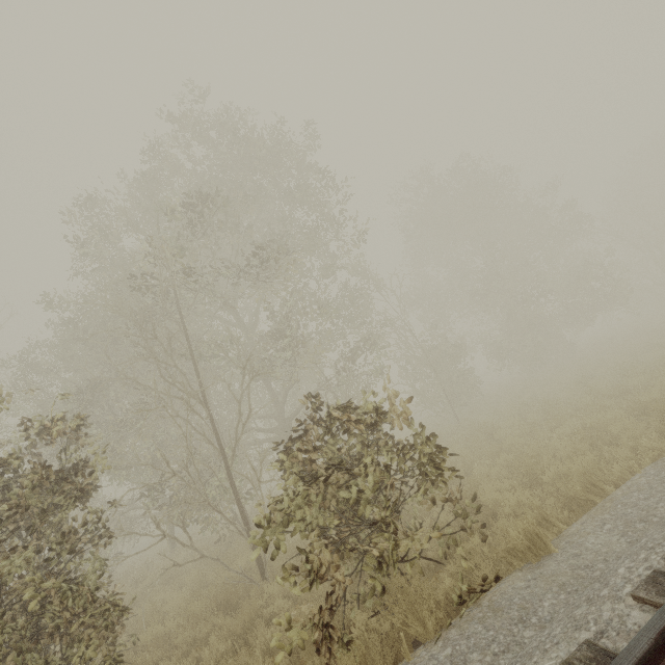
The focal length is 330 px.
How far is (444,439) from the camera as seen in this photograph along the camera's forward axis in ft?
49.1

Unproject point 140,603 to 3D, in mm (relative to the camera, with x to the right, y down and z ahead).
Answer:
(-5635, 7956, 9773)

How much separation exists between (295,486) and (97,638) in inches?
130

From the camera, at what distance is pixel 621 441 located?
691 cm

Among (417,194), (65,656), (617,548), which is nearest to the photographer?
(617,548)

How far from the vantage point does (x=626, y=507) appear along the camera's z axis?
4.30 meters

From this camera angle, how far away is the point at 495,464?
9.12 m

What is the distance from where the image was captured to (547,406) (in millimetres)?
11727

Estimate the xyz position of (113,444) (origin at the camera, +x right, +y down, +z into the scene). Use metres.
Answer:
(-8.45, 4.31, 12.84)

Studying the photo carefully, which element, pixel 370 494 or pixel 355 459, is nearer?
pixel 370 494

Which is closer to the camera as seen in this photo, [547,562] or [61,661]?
[547,562]

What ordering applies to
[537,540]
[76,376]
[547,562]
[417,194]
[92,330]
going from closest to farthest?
[547,562], [537,540], [92,330], [76,376], [417,194]

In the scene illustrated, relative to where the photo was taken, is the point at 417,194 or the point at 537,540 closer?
the point at 537,540

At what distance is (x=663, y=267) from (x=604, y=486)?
30.5m

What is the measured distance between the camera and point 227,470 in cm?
824

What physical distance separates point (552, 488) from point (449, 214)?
22877 mm

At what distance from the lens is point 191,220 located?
34.0 ft

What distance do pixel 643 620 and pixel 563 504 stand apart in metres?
3.61

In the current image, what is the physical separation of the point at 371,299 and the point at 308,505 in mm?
15756

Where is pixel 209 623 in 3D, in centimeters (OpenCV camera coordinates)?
(-235, 556, 634)

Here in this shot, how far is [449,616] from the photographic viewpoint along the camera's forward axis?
416 centimetres

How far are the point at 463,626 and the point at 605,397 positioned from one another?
10.2m
